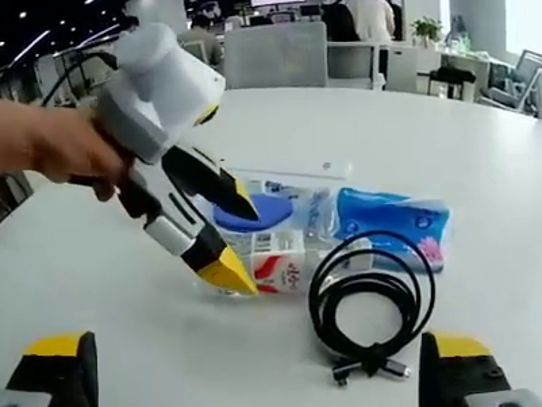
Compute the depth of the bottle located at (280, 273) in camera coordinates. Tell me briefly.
The range from the camera to the bottle located at (280, 273) is 0.257 meters.
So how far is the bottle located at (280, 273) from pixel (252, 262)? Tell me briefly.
The vector from the bottle located at (280, 273) to pixel (252, 262) has a length of 0.028 meters.
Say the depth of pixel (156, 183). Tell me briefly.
Looking through the camera, pixel (156, 183) is about 0.177 meters away.
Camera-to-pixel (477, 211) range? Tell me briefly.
From the lens, pixel (477, 211) is about 0.356 meters away.
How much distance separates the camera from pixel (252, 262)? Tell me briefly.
The estimated depth of pixel (252, 262) from the camera is 0.258 meters.
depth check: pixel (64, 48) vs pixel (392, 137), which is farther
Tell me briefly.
Out of pixel (64, 48) and pixel (392, 137), the one further from the camera is pixel (64, 48).
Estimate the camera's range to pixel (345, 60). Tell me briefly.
Pixel (345, 60) appears at a camera distance of 1.690 meters.
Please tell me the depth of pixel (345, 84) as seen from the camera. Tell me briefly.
Seen from the camera, pixel (345, 84) lies at a depth of 1.767 meters.
